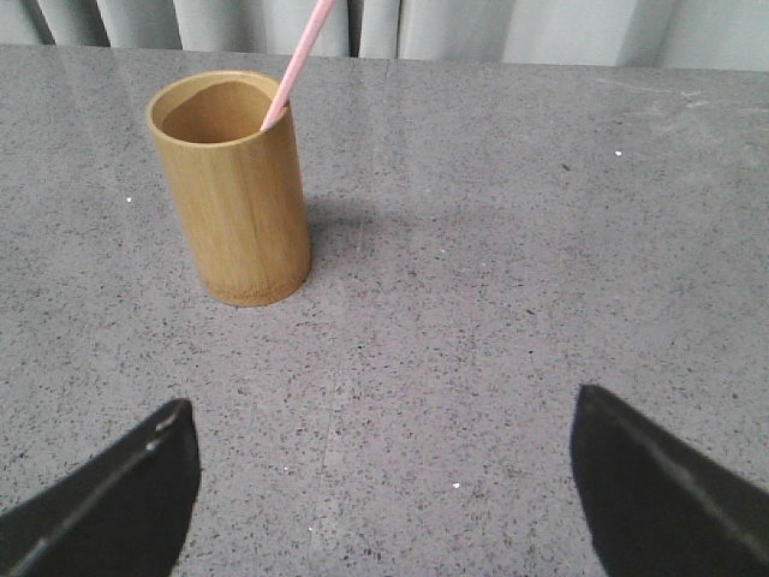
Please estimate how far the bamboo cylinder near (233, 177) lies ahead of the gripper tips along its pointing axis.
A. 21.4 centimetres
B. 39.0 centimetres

A

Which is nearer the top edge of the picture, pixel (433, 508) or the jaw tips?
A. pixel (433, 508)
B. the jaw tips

B

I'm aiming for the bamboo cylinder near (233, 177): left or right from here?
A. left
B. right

A

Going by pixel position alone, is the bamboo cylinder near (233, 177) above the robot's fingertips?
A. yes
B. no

A

